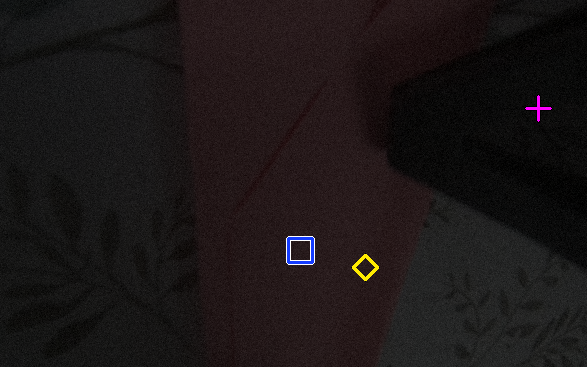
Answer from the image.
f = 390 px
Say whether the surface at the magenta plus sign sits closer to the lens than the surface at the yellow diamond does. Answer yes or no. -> yes
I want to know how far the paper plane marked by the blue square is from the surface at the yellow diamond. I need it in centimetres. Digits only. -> 1.8
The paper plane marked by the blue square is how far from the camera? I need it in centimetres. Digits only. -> 8.8
